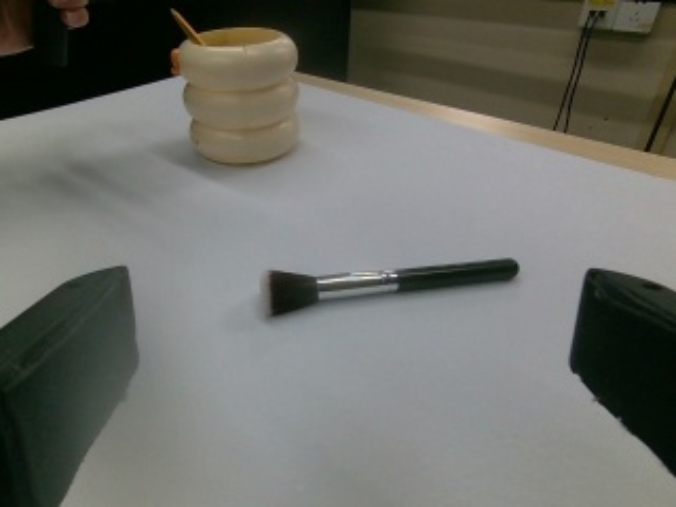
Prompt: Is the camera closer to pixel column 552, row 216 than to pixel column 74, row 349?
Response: No

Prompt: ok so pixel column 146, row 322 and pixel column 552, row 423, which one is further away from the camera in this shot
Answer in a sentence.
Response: Pixel column 146, row 322 sits farther back.

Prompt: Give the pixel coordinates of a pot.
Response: column 241, row 96

